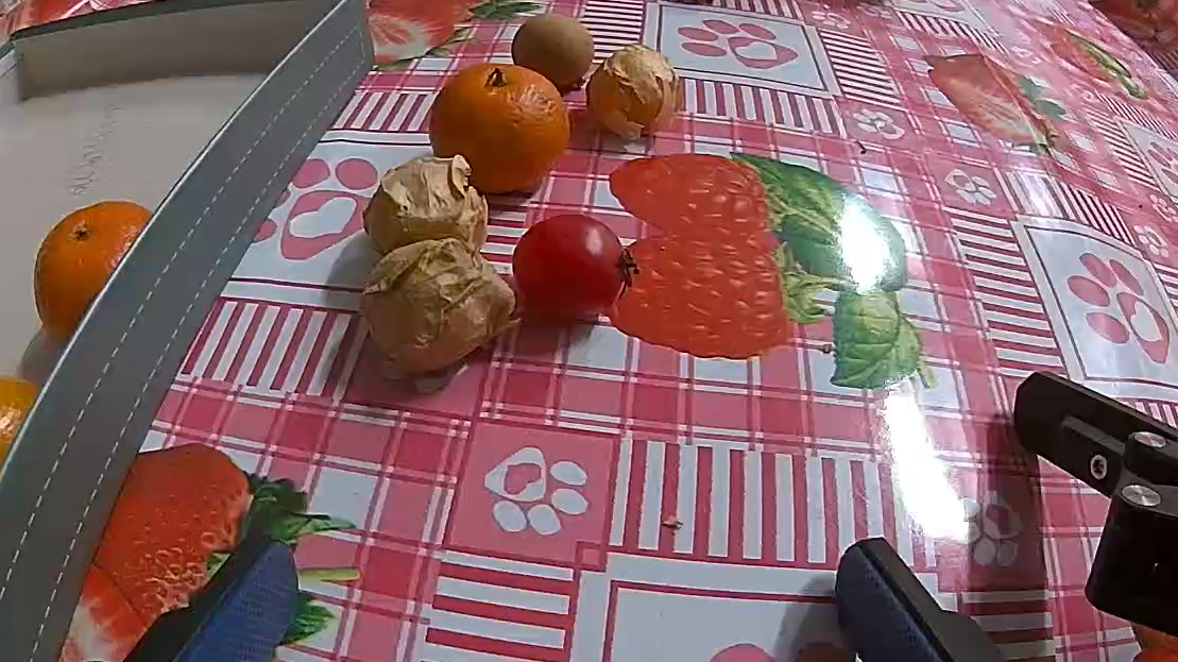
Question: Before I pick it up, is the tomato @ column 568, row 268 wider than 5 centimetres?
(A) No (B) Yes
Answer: (A)

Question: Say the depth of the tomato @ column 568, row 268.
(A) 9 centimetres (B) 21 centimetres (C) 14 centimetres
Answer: (C)

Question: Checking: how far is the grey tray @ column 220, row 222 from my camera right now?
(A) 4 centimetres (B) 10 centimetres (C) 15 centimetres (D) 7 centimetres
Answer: (C)

